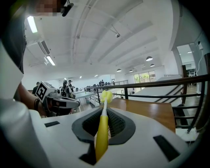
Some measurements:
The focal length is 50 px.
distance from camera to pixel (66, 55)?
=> I'd estimate 2.87 m.
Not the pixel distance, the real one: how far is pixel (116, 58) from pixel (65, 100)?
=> About 5.79 m.
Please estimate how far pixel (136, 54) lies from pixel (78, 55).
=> It's about 5.59 m.
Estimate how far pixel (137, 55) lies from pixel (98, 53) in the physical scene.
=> ~4.17 m
